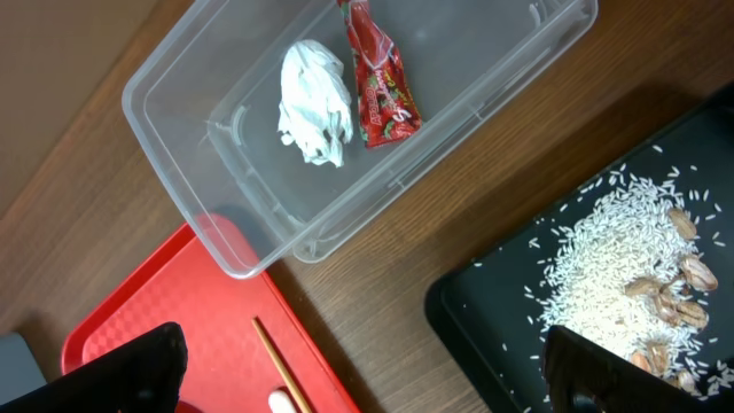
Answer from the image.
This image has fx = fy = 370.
Query: Set the gripper width for the white tissue at pixel (x=317, y=99): how wide is it?
(A) 4.0 cm (B) 2.7 cm (C) 1.8 cm (D) 5.9 cm
Result: D
Query: what length is the white tissue at pixel (x=317, y=99)
(A) 10.1 cm (B) 4.8 cm
Result: A
